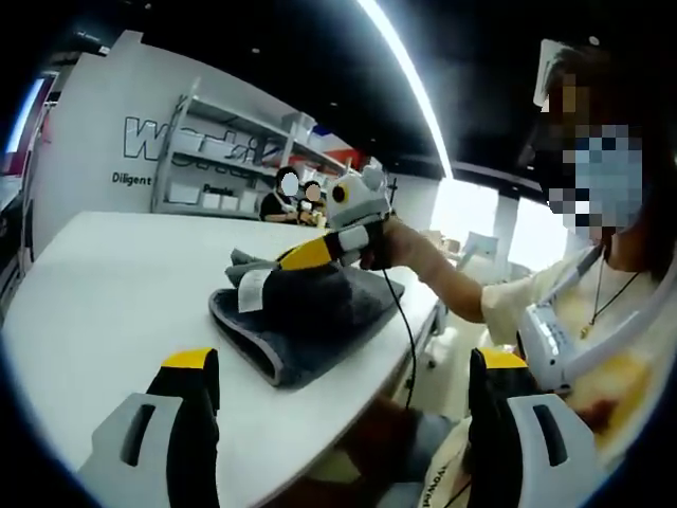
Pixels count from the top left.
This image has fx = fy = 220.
Would you say pixel (157, 233) sits under 0.35 m away from the camera? Answer yes or no.
no
Calculate the distance from pixel (409, 202) to pixel (497, 231).
2.72 m
Which sits further from the lens, pixel (419, 314) or pixel (409, 202)?
pixel (409, 202)
Guess how far pixel (227, 316) is from the lens.
0.21 m
